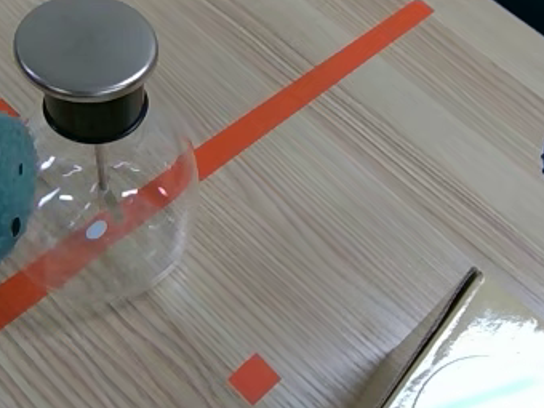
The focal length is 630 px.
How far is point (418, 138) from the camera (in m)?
0.45
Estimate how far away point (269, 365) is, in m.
0.32
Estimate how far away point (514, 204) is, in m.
0.43
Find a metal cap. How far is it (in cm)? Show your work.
Pixel: (87, 48)
Edges: (15, 48), (157, 48)
Size in pixels = 157 - 15 = 142 px
True size: about 4.8 cm
Distance = focal length * true size / size in pixels = 630 * 4.8 / 142 = 21.3 cm
